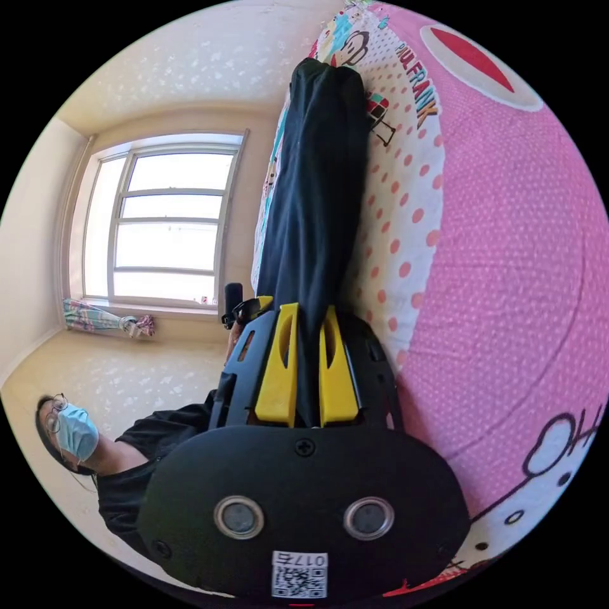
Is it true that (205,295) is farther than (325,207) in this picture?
Yes

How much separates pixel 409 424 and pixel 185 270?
1929mm

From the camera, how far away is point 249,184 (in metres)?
1.312

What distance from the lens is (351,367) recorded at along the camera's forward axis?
0.248 feet

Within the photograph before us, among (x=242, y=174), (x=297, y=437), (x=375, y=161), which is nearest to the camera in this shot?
(x=297, y=437)

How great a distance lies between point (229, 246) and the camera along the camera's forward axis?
146.1 cm

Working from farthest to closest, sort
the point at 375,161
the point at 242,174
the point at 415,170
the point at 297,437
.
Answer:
the point at 242,174, the point at 375,161, the point at 415,170, the point at 297,437

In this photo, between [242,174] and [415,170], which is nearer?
[415,170]

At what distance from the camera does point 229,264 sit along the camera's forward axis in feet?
4.955

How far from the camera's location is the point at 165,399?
2.911 feet

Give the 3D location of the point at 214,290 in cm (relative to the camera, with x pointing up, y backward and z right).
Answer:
(17.5, -157.8, -84.3)

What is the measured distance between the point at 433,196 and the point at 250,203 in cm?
165.8

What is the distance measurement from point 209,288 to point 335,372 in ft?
6.035

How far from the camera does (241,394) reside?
6.6 centimetres

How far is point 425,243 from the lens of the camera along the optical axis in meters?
0.068

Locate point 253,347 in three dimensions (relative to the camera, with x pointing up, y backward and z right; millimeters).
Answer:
(-19, -87, -25)

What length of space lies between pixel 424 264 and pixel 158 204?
218.1 centimetres

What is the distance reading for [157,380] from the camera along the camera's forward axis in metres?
1.008

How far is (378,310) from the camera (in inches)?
3.82

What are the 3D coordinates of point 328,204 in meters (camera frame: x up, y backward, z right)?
(0.070, -0.108, 0.018)

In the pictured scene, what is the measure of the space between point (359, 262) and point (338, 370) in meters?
0.080

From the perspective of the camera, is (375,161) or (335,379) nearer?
(335,379)

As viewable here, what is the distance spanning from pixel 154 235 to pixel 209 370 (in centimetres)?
146.0
